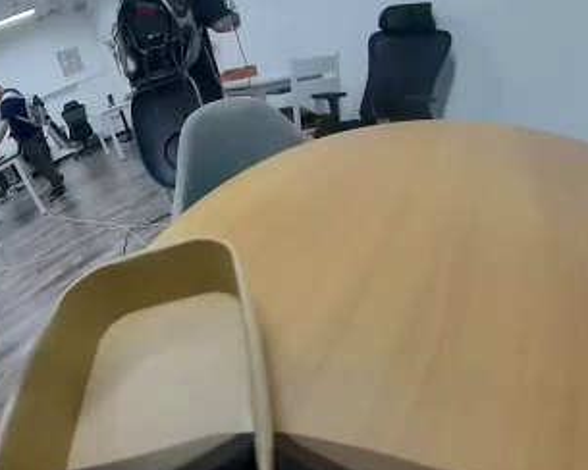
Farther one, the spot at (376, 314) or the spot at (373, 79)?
Of the spot at (376, 314) and the spot at (373, 79), the more remote from the camera is the spot at (373, 79).
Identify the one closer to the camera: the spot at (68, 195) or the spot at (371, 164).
Comparing the spot at (68, 195) with the spot at (371, 164), the nearer to the camera is the spot at (371, 164).
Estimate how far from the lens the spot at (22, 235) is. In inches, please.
Seen from the camera, the spot at (22, 235) lies at a depth of 90.7 in.
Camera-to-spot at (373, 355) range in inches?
The spot at (373, 355) appears at a camera distance of 6.0 in.
